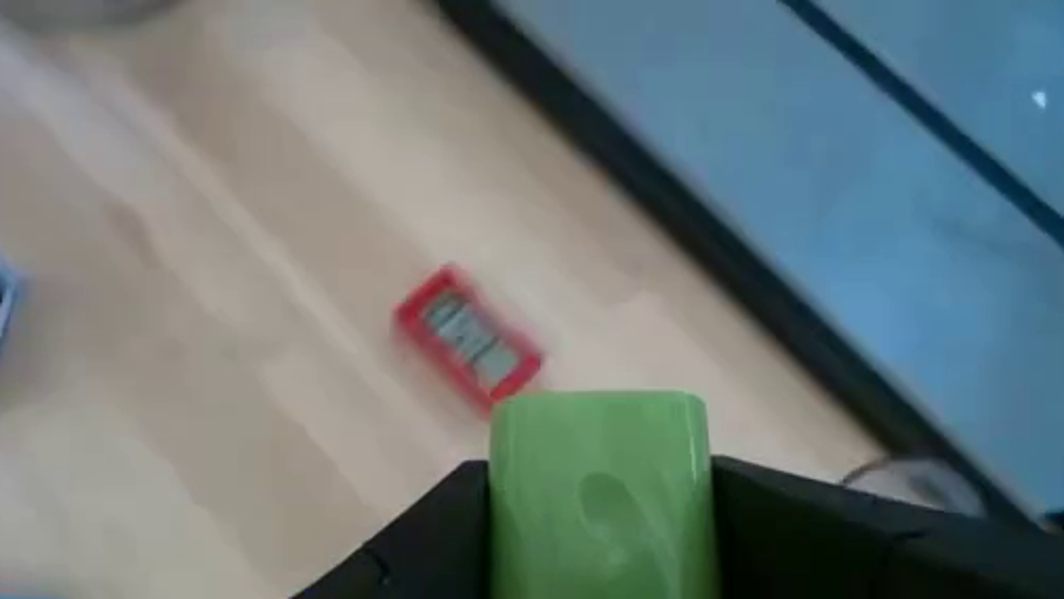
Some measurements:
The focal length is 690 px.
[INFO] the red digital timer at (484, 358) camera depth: 298 mm
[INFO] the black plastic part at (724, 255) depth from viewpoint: 331 mm
